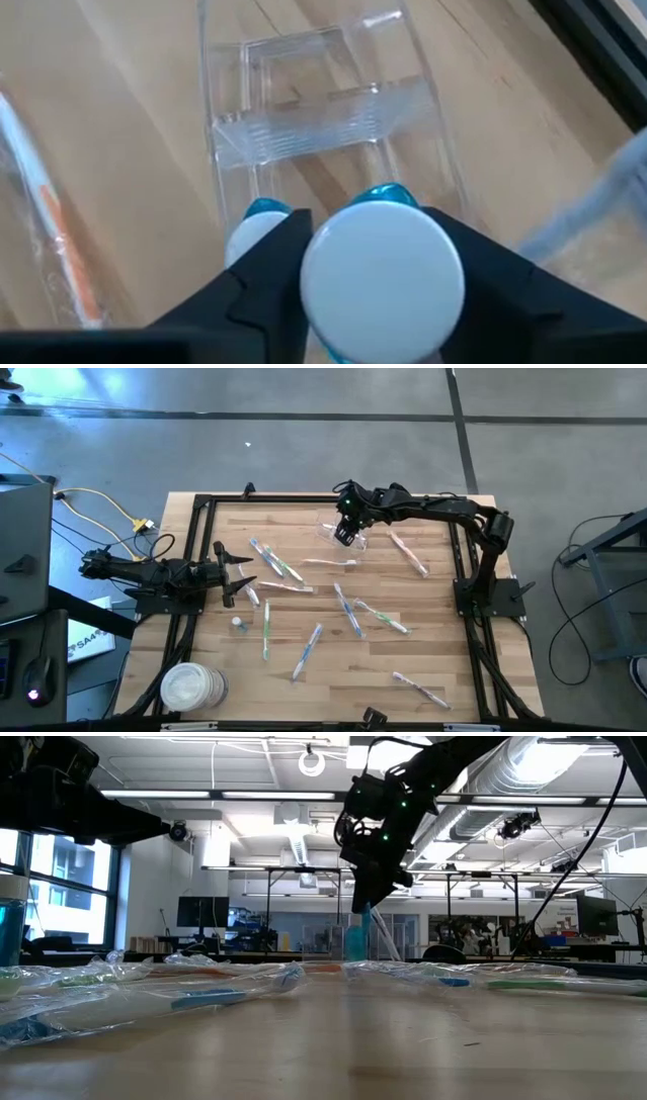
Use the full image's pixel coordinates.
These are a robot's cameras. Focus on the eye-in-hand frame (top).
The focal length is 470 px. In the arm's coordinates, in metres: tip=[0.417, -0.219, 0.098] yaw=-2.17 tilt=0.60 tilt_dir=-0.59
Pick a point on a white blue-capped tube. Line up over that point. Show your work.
White blue-capped tube: at (382, 276)
Spot straight below the gripper: (372, 223)
Gap right in the image ~ -0.001 m
Gap up in the image ~ -0.011 m
Image right, in the arm's axes = (cos(yaw), sin(yaw)) = (cos(-2.17), sin(-2.17)) = (-0.564, -0.826)
Image up, in the arm's axes = (-sin(yaw), cos(yaw)) = (0.826, -0.564)
Move = gap right * image right + gap up * image up = -0.001 * (-0.564, -0.826) + (-0.011) * (0.826, -0.564) = (-0.009, 0.007) m
Target = tip + move = (0.417, -0.219) + (-0.009, 0.007) = (0.408, -0.212) m
Distance to move = sqrt((-0.009)**2 + 0.007**2) = 0.011 m
Lined up to begin with (within 0.02 m)? 0.011 < 0.02, so yes
